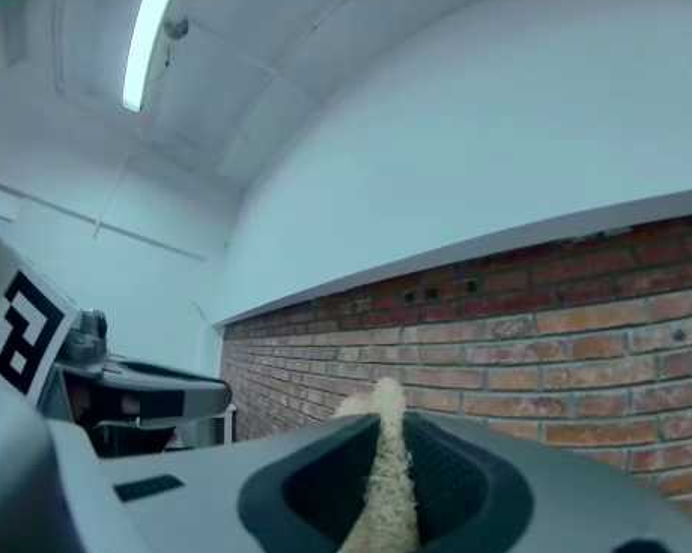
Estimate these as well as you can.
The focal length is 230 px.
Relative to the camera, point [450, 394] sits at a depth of 18 inches.
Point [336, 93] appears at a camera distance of 61 inches.
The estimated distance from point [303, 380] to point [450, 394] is 26 inches.
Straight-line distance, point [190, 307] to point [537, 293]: 108 inches.
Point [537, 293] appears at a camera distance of 15 inches.
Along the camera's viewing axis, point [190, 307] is 87 inches out.
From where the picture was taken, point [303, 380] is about 37 inches away.
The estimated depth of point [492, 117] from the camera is 18 inches.
